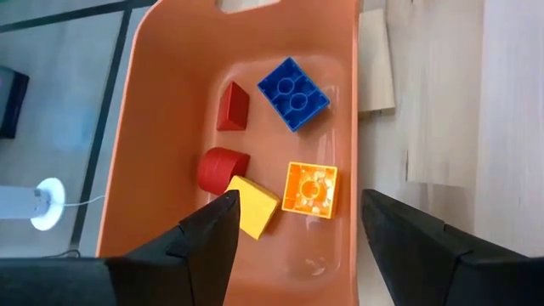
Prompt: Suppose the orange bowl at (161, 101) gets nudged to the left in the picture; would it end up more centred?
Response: no

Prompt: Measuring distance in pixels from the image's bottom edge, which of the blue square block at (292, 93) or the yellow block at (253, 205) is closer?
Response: the yellow block

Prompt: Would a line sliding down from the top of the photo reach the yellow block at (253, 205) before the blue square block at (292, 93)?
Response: no

